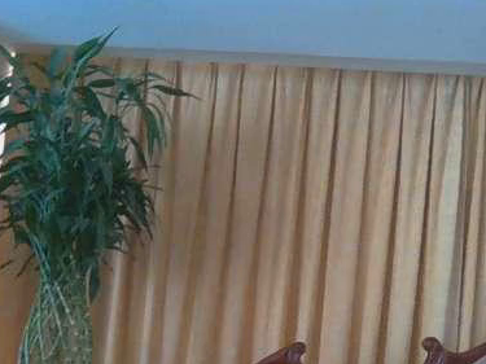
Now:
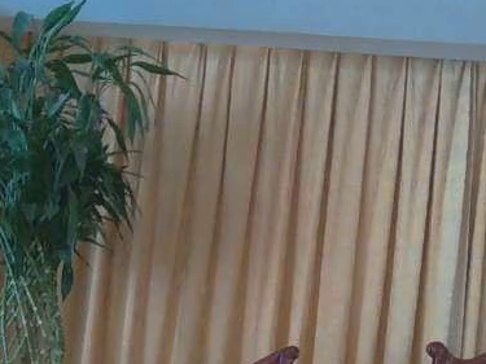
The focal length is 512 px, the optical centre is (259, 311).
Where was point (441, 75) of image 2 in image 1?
[436, 89]
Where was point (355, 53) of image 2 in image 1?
[356, 70]
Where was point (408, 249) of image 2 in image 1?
[407, 251]
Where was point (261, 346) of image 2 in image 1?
[271, 342]
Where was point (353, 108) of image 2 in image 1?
[354, 121]
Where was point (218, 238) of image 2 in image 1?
[230, 244]
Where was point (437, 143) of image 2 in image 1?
[433, 152]
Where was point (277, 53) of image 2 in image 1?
[283, 71]
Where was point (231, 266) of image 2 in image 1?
[242, 269]
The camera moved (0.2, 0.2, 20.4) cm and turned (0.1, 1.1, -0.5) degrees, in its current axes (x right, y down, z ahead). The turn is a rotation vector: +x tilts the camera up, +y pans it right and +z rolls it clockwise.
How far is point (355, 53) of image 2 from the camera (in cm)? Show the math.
In image 1: (356, 70)
Lens distortion: small
With the camera's turn undone = (356, 70) rotated by (-0.1, -1.1, 0.5) degrees = (348, 73)
Disparity in y = 73 - 53 = 20 px
Pixels from centre = 73 - 311 = -238 px
Depth = (focal length * move down - pixels from centre * move ahead) / disparity = (512 * 0.2 - (-238) * 20.4) / 20 = (102.4 - (-4855.2)) / 20 = 4957.6 / 20 = 247.9 cm
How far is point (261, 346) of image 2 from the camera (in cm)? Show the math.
In image 1: (271, 342)
Lens distortion: small
With the camera's turn undone = (271, 342) rotated by (-0.1, -1.1, 0.5) degrees = (261, 343)
Disparity in y = 343 - 346 = -3 px, too small to triangulate
Estimated depth: about 246.7 cm
